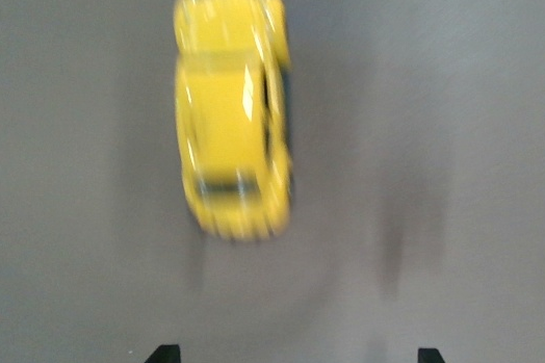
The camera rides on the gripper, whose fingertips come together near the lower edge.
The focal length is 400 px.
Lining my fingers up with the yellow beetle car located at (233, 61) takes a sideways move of 2.5 centimetres to the left.
